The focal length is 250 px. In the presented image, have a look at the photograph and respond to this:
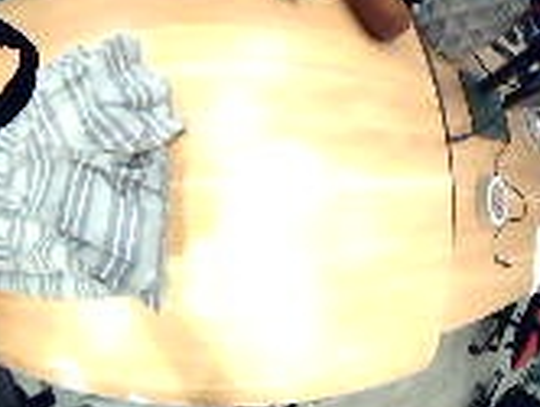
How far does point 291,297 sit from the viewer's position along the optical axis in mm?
347

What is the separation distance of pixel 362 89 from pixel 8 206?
61.4 centimetres

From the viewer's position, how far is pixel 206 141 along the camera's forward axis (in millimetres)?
356

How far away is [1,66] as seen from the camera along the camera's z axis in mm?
269

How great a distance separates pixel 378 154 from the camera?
400mm

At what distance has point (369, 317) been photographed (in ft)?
1.247

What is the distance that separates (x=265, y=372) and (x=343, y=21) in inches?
25.43

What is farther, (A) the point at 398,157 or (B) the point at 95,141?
(A) the point at 398,157

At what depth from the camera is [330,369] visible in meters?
0.363

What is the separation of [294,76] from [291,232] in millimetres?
249

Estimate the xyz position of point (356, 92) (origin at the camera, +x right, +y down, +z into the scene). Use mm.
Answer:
(153, -182, 411)

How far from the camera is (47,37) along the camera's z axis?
12.62 inches

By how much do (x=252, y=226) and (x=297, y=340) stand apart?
17.9cm

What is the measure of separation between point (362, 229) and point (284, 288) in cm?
14.4

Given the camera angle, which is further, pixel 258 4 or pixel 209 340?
pixel 258 4

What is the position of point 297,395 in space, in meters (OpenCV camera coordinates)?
(0.062, 0.289, 0.335)

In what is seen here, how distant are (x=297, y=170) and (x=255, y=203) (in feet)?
0.256

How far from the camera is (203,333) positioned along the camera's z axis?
0.309 meters

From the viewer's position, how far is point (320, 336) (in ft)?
1.164

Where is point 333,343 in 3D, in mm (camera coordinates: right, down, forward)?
(106, 207, 360)
